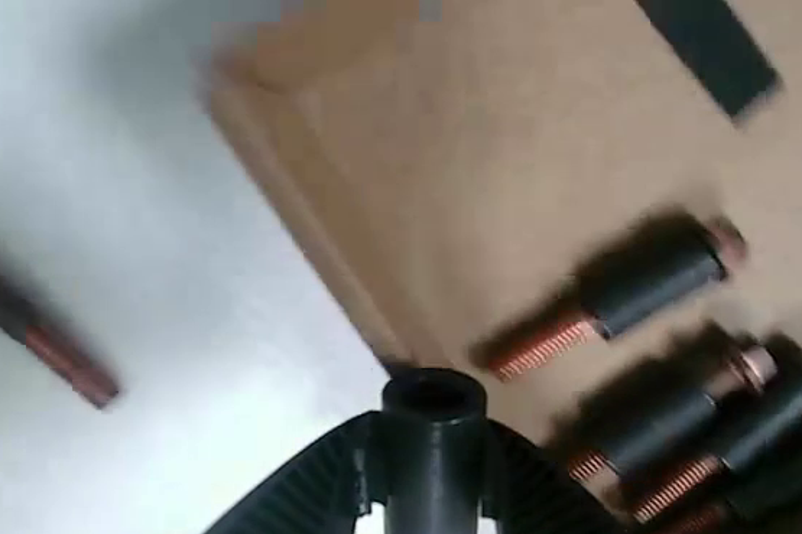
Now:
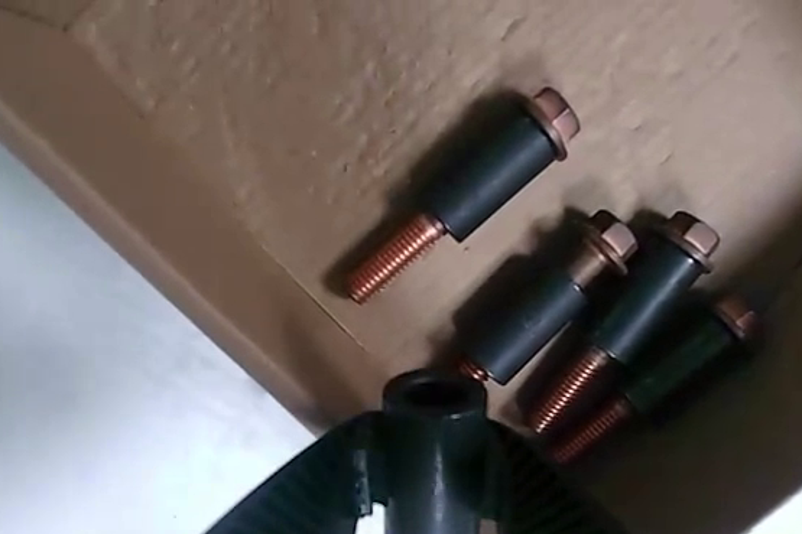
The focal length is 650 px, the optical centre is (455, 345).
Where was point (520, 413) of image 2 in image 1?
[623, 499]
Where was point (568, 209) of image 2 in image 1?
[710, 326]
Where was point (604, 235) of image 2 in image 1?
[745, 357]
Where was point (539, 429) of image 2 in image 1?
[640, 518]
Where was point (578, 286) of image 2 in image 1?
[712, 398]
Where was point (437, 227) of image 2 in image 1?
[591, 323]
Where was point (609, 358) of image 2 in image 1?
[720, 464]
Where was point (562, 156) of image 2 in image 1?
[725, 278]
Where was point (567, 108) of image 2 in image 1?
[738, 237]
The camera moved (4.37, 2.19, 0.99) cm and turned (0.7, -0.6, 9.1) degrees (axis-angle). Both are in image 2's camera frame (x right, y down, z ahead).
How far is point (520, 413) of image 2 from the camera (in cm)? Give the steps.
In image 1: (623, 499)
Lens distortion: small
Corrected for the turn = (623, 499) rotated by (-0.7, 0.6, -9.1) degrees = (654, 479)
Parallax in x = 654 - 520 = 134 px
Pixels from centre = 654 - 455 = 199 px
Depth = (focal length × move right - pixels from centre × move ahead) / parallax = (650 × 4.37 - 199 × 0.99) / 134 = (2840.5 - 197.01) / 134 = 2643.49 / 134 = 19.7 cm
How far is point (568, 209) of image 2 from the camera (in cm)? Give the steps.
In image 1: (710, 326)
Lens distortion: small
Corrected for the turn = (710, 326) rotated by (-0.7, 0.6, -9.1) degrees = (712, 293)
Parallax in x = 712 - 568 = 144 px
Pixels from centre = 712 - 455 = 257 px
Depth = (focal length × move right - pixels from centre × move ahead) / parallax = (650 × 4.37 - 257 × 0.99) / 144 = (2840.5 - 254.43) / 144 = 2586.07 / 144 = 18.0 cm
